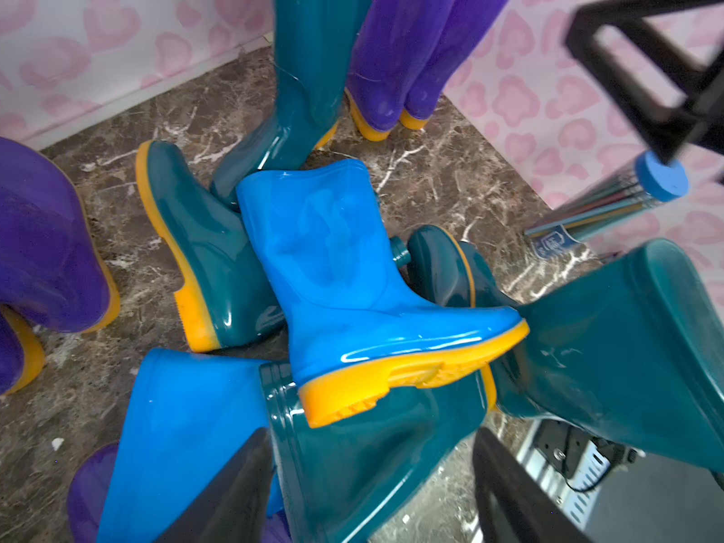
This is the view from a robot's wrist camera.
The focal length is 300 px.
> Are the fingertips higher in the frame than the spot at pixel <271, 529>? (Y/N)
Y.
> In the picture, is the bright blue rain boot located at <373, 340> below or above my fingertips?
Above.
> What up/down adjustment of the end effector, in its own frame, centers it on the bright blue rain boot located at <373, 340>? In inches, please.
3.1 in down.
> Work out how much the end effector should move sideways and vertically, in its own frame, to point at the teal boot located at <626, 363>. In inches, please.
8.0 in to the right / 3.2 in down.
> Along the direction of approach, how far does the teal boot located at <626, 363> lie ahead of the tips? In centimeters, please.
12.0 cm.
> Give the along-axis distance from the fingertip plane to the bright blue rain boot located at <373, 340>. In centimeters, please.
14.3 cm.
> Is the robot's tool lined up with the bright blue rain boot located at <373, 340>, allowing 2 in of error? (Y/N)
N.
